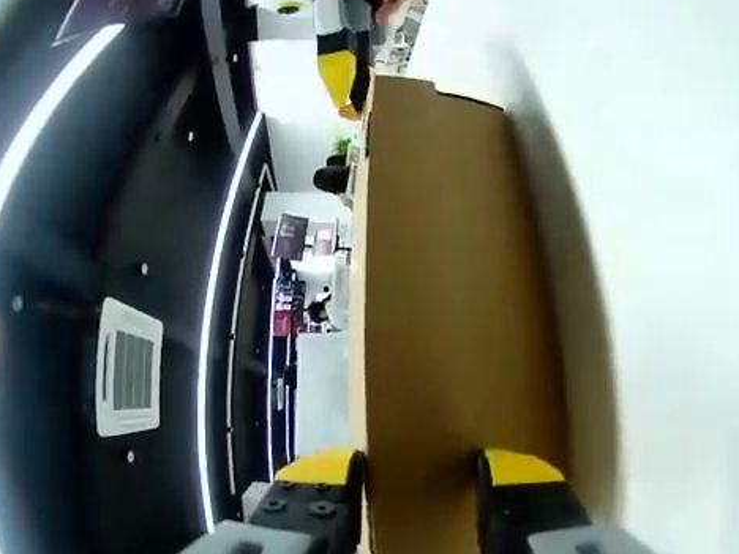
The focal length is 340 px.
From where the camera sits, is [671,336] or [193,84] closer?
[671,336]

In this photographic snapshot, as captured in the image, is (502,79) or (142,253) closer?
(502,79)

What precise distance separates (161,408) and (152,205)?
6.427ft

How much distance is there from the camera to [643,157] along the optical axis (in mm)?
88

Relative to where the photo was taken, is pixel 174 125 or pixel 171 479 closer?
pixel 171 479

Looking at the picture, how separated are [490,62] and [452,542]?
0.326 m

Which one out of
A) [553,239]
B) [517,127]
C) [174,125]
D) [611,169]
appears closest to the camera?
[611,169]

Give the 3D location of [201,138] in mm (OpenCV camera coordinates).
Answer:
(-2094, -1726, 3441)

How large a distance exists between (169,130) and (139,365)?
2339 mm

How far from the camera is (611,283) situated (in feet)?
0.352

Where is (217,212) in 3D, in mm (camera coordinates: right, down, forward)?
(-2022, -879, 3999)

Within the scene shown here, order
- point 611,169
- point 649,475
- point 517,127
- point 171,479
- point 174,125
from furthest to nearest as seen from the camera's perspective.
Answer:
point 174,125, point 171,479, point 517,127, point 611,169, point 649,475

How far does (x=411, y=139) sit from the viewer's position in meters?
0.162

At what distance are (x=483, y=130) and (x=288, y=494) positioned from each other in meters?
0.206

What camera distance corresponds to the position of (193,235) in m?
3.467

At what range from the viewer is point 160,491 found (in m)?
2.250

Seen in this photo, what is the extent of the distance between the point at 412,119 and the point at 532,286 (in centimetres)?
11.1

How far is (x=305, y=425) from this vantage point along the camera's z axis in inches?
42.04

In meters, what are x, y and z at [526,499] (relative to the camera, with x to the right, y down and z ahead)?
(0.040, 0.059, 0.066)

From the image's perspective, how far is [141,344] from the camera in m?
2.228

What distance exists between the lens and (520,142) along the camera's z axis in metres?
0.186

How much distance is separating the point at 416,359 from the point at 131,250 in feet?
10.454

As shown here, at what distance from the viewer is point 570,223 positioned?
0.449 ft
